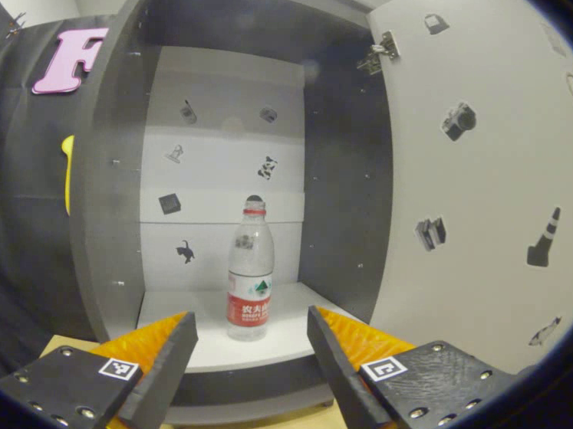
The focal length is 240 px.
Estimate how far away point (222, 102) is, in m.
0.163
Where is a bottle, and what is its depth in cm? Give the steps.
Location: (251, 251)
Edges: (228, 267), (272, 269)
Size in pixels = sqrt((272 - 228)**2 + (269 - 267)**2) = 44 px
True size ~ 1.8 cm
Distance = focal length * true size / size in pixels = 240 * 1.8 / 44 = 9.8 cm
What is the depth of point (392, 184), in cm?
10.2
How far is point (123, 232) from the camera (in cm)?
10.2
